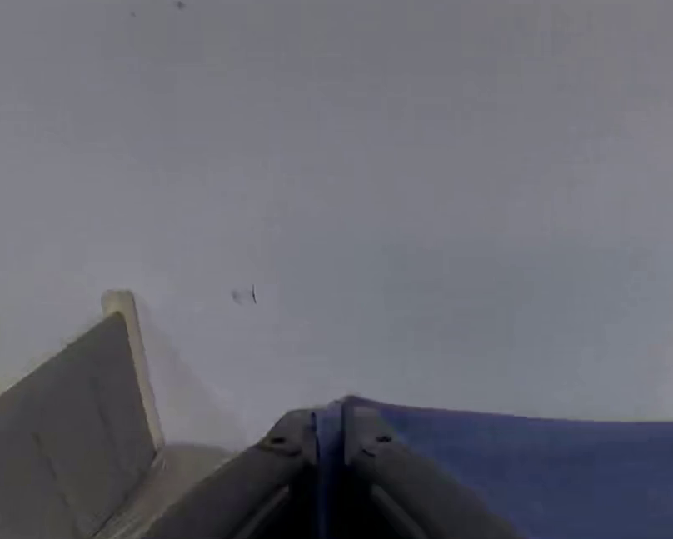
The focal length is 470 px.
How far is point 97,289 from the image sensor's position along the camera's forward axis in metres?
0.967

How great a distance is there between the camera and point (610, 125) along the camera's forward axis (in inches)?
26.21

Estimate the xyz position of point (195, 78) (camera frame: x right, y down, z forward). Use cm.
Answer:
(-25.1, -33.4, 76.7)

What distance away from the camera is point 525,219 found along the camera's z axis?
75.0 centimetres

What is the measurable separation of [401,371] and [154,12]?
0.817 meters

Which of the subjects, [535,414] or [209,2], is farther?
[535,414]

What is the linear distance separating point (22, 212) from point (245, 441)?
74.1 cm

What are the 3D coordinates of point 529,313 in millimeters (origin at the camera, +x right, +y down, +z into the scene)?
(345, 84, 807)

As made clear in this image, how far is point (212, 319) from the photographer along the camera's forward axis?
93.4 centimetres

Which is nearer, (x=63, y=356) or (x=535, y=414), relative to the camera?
(x=63, y=356)

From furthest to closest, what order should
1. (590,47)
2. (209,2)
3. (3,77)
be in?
(3,77), (209,2), (590,47)

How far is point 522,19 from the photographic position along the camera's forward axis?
0.634 m

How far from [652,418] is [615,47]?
0.738 meters

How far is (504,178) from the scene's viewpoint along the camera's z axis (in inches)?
28.90

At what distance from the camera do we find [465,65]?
0.680 metres

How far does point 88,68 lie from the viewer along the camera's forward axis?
79.3cm

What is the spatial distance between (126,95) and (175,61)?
0.126 meters

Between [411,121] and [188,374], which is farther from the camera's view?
[188,374]

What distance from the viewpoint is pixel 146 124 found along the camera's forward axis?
81.4 centimetres

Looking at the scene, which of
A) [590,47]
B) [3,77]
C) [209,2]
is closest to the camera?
[590,47]

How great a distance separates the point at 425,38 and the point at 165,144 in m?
0.501

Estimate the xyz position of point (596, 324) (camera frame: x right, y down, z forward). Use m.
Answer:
(0.477, 0.110, 0.789)

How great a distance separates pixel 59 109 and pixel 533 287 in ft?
3.251
